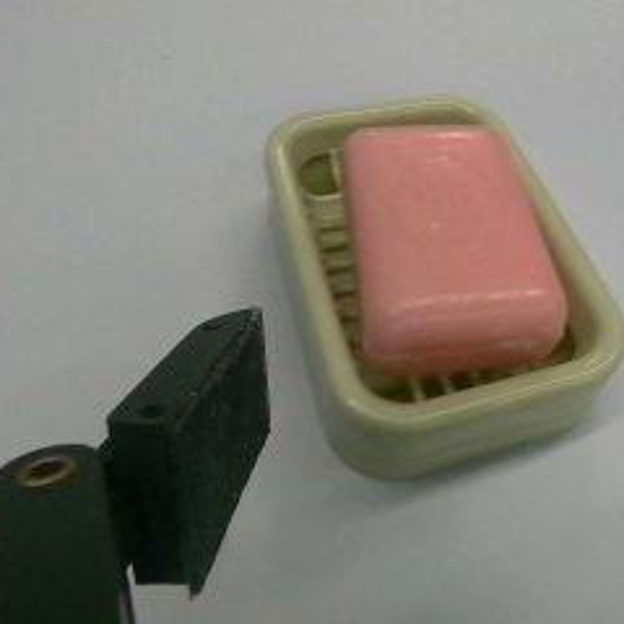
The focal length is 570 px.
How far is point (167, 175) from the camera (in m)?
0.216
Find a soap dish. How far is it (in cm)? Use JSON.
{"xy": [409, 425], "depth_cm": 13.5}
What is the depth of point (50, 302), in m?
0.181
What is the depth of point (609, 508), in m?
0.158
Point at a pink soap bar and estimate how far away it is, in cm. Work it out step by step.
Position in the image: (458, 282)
Endpoints: (354, 257), (538, 235)
Apparent size = √((538 − 354)² + (257 − 235)²) = 185 px
Physical size ≈ 5.1 cm
Distance = focal length × physical size ÷ apparent size = 570 × 5.1 ÷ 185 = 15.7 cm
